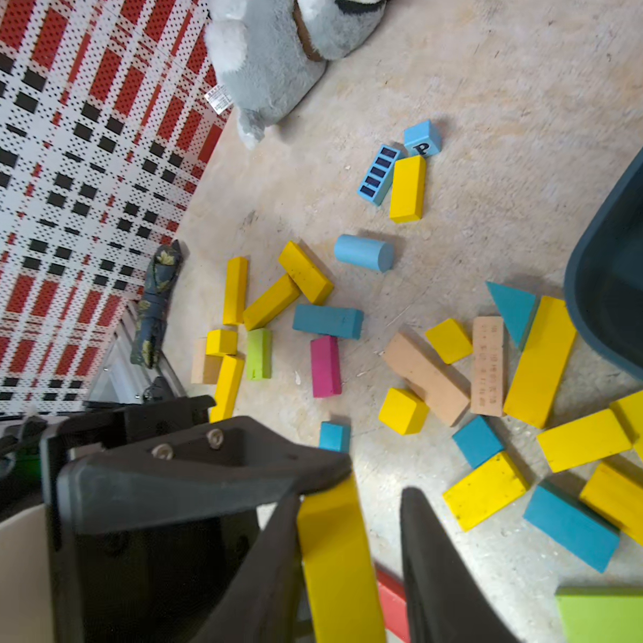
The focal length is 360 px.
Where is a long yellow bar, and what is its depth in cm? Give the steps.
Position in the image: (331, 528)
Opposite edges: (303, 569), (371, 557)
Span in the image = sqrt((371 - 303)^2 + (569 - 557)^2) = 69 px
True span: about 1.6 cm
Depth = focal length * true span / span in the image = 360 * 1.6 / 69 = 8.3 cm
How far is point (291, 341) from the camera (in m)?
0.45
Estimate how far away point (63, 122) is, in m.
0.53
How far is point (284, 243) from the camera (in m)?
0.49
